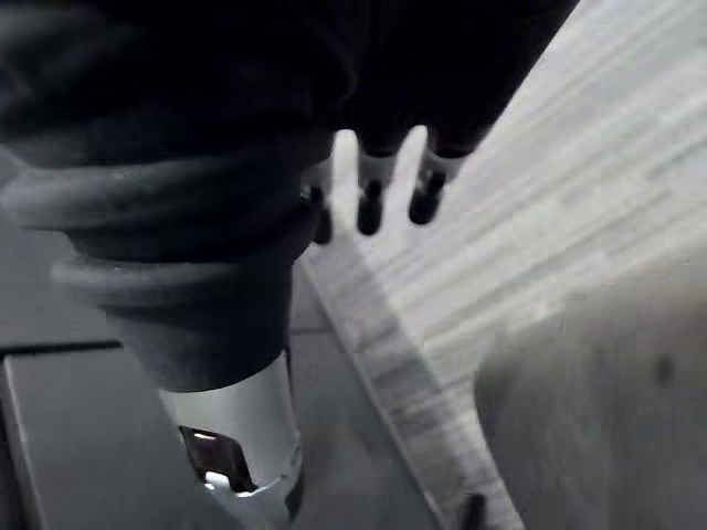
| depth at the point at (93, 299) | 5.3 cm. |
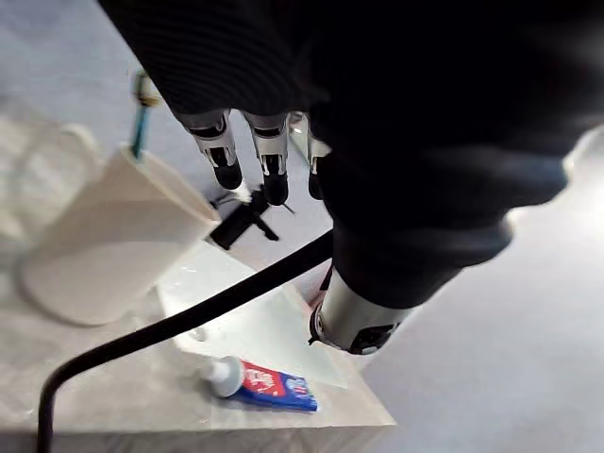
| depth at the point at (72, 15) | 35.8 cm. |
